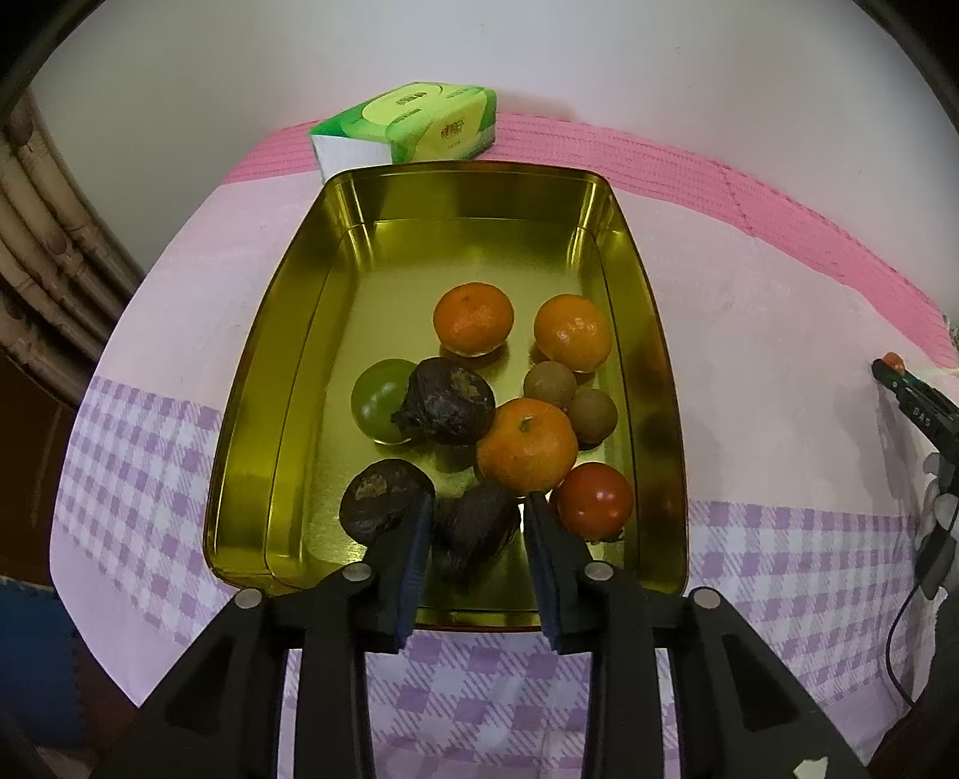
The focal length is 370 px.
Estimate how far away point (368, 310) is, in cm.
20.2
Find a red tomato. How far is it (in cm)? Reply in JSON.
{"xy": [596, 500], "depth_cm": 13.4}
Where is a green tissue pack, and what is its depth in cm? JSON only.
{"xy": [407, 122], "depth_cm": 19.9}
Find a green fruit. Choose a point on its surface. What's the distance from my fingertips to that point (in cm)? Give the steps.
Where the fingertips would meet: pixel (476, 503), depth ~ 13.1 cm
Green fruit: pixel (380, 398), depth ~ 14.6 cm
Ahead = object depth - fingertip depth = 14.6 - 13.1 = 1.5 cm
Right of the fingertips ~ -3.9 cm
Down from the fingertips ~ -3.8 cm
Straight-line distance = sqrt(ahead**2 + right**2 + down**2) = sqrt(1.5**2 + (-3.9)**2 + (-3.8)**2) = 5.6 cm
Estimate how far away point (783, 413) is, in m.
0.176
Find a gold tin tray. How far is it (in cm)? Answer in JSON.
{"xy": [281, 383], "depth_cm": 16.7}
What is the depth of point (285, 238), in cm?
23.7
